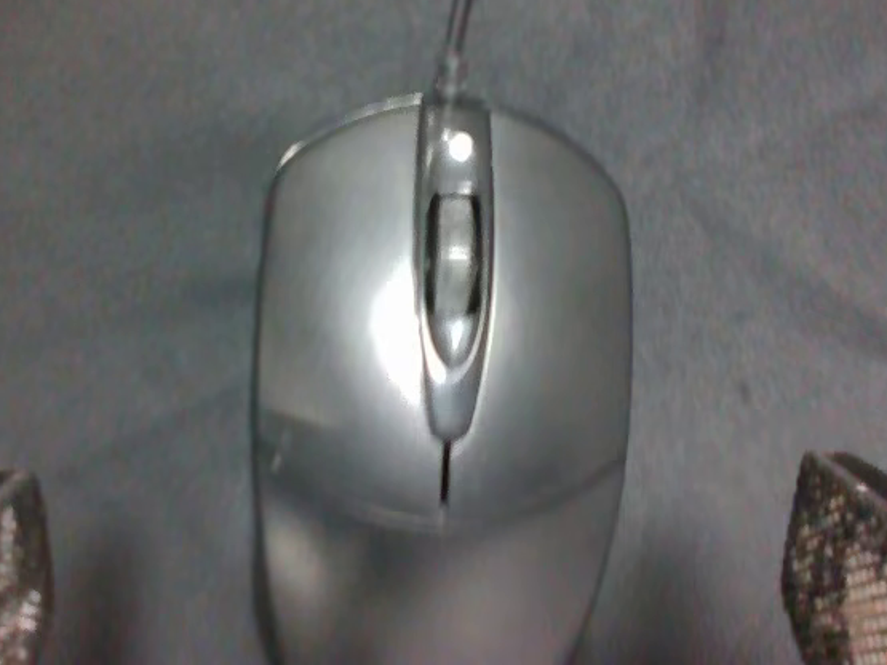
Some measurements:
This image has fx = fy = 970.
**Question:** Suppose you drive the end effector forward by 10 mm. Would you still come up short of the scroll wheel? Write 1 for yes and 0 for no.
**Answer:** 1

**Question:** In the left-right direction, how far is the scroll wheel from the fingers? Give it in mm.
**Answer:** 8 mm right

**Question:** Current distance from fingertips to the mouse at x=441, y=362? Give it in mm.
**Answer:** approximately 27 mm

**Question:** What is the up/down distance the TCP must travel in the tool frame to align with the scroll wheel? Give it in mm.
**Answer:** 20 mm up

